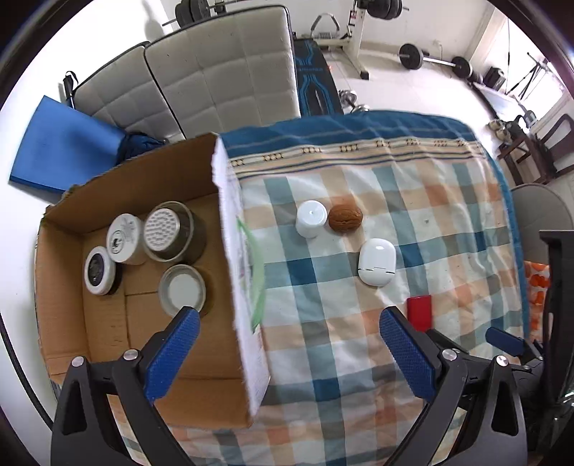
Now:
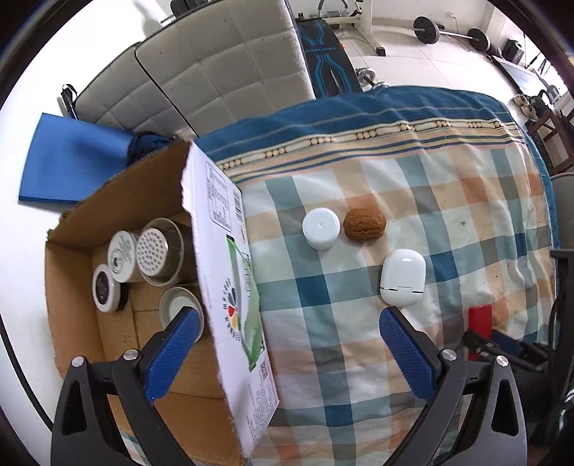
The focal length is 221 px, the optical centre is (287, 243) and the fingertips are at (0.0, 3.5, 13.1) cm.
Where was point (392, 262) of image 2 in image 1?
[368, 249]
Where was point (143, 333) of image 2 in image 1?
[134, 316]
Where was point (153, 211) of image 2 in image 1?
[163, 196]
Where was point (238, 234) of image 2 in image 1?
[241, 219]
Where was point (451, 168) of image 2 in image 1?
[417, 177]
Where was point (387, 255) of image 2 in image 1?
[363, 244]
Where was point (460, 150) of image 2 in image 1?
[426, 163]
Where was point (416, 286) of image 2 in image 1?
[389, 268]
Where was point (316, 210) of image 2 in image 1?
[309, 202]
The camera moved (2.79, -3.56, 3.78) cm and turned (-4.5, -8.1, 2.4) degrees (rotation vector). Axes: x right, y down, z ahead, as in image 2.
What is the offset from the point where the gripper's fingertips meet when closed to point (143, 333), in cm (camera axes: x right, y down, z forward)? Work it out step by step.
In image 1: (134, 316)
Lens distortion: too large to triangulate
Depth by eye ≈ 24.6 cm
Right of the camera ≈ -20.5 cm
Down from the camera ≈ 12.8 cm
Offset = (right, down, depth) − fingertips = (-20.5, 12.8, 24.6) − (0.0, 3.5, 13.1) = (-20.5, 9.3, 11.5) cm
Would closing now pinch that exact spot? no
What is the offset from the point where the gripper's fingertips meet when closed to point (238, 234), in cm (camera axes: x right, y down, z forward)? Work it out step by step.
In image 1: (241, 219)
Lens distortion: small
Without the rotation = (241, 219) rotated by (4.5, 8.1, -2.4) degrees = (271, 203)
Parallax in x = 271 − 238 = 33 px
Pixels from centre = 271 − 287 = -16 px
Depth = (focal length × move right − pixels from centre × move ahead) / parallax = (221 × 2.79 − (-16) × 3.78) / 33 = (616.59 − (-60.48)) / 33 = 677.07 / 33 = 20.5 cm
Right of the camera ≈ -4.7 cm
Down from the camera ≈ -0.9 cm
Offset = (right, down, depth) − fingertips = (-4.7, -0.9, 20.5) − (0.0, 3.5, 13.1) = (-4.7, -4.4, 7.4) cm
Would closing now pinch that exact spot? no
